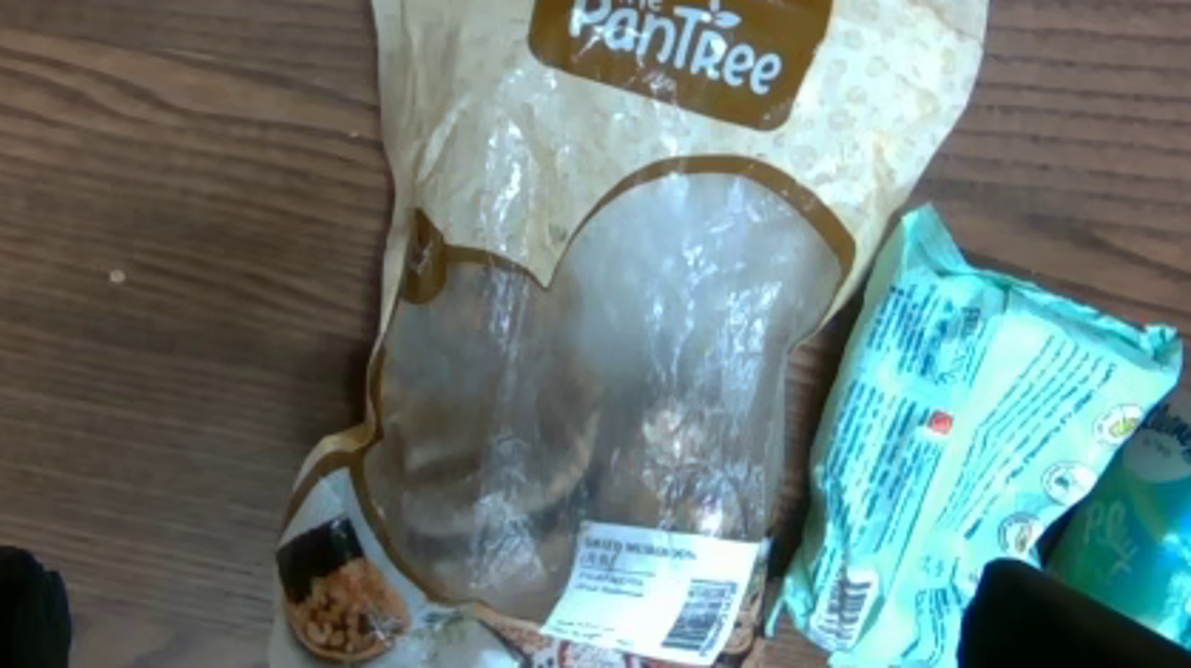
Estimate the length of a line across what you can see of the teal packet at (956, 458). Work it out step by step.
Real size ≈ 11.0 cm
Edges: (852, 666), (1041, 290)
Size in pixels = √((1041 - 852)² + (666 - 290)²) = 421 px
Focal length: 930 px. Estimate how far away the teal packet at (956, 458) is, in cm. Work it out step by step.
Distance from the camera = focal length · real size / size in pixels = 930 · 11.0 / 421 = 24.3 cm
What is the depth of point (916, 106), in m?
0.230
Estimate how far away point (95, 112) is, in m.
0.245
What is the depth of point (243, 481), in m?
0.262
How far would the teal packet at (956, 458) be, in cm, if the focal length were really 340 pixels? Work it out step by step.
Distance from the camera = focal length · real size / size in pixels = 340 · 11.0 / 421 = 8.9 cm
